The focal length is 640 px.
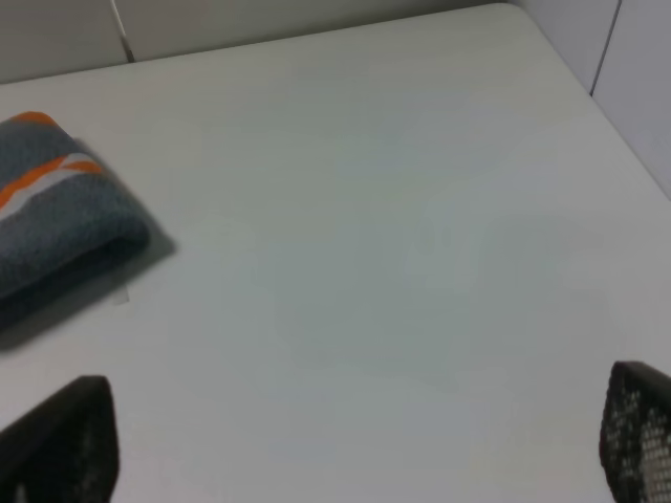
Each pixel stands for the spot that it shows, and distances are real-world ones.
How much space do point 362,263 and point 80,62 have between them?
37.3cm

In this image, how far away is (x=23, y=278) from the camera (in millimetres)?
436

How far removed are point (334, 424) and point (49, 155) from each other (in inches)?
12.51

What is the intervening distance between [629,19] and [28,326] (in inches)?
20.12

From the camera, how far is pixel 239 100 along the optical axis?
0.602 meters

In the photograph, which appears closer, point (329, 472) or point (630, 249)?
point (329, 472)

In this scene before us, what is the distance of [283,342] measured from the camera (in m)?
0.434

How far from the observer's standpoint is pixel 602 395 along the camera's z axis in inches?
15.78

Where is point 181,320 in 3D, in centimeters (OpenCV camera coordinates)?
(-10.9, 4.7, 44.8)

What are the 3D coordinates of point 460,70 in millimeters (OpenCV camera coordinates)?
(119, -175, 619)

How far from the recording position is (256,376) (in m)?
0.418

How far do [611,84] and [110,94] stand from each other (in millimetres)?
455

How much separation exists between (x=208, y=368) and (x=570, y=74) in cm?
43.3

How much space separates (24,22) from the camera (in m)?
0.594

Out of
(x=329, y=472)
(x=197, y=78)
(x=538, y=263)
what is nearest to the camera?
(x=329, y=472)

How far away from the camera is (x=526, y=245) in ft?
1.573

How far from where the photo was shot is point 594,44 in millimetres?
570

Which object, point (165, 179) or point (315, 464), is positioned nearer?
point (315, 464)

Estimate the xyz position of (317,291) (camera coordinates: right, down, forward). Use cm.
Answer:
(-1.4, 2.8, 45.9)

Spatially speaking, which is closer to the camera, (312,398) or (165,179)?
(312,398)

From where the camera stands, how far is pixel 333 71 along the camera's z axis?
62.5cm

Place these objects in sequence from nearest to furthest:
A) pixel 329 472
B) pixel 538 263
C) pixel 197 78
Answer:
pixel 329 472
pixel 538 263
pixel 197 78

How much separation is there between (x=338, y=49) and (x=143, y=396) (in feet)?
1.312
